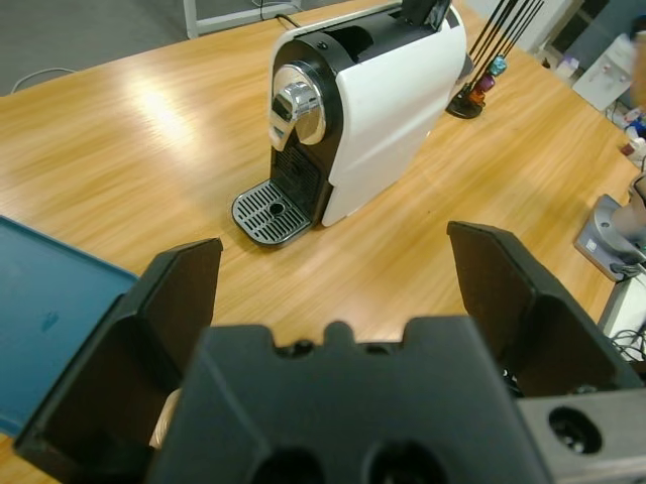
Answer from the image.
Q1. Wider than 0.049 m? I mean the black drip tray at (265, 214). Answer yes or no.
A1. yes

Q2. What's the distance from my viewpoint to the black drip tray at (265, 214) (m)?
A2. 0.376

